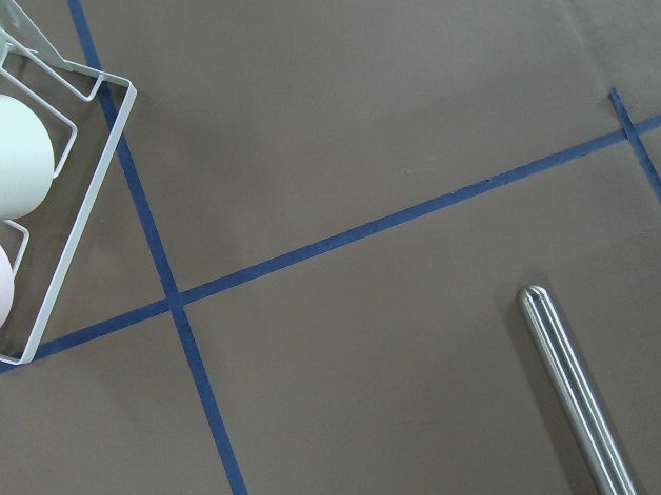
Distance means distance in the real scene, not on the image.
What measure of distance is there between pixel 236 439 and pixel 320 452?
6.2 centimetres

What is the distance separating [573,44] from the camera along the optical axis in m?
0.423

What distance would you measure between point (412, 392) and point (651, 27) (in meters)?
0.381

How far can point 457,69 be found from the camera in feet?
1.355

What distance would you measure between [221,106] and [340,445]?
27.8 centimetres

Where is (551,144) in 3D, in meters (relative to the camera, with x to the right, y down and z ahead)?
(0.183, -0.085, 0.406)

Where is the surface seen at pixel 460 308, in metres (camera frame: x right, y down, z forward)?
(0.101, 0.047, 0.379)

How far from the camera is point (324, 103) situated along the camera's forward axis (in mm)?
401

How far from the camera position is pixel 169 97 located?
0.394 m

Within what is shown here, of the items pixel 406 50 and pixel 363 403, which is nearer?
pixel 363 403

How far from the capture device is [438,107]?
406 mm

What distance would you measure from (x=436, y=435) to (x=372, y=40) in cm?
32.1

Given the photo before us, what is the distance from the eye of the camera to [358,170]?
0.393 metres

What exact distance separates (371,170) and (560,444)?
0.254 meters

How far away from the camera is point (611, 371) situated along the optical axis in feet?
1.240

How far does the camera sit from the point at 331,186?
1.278ft

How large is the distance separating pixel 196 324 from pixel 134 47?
0.231 meters

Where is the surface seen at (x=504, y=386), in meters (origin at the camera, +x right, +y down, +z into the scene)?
(0.132, 0.105, 0.372)

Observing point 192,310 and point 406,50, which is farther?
point 406,50

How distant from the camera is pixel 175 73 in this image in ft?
1.303

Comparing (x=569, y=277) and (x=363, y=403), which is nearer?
(x=363, y=403)
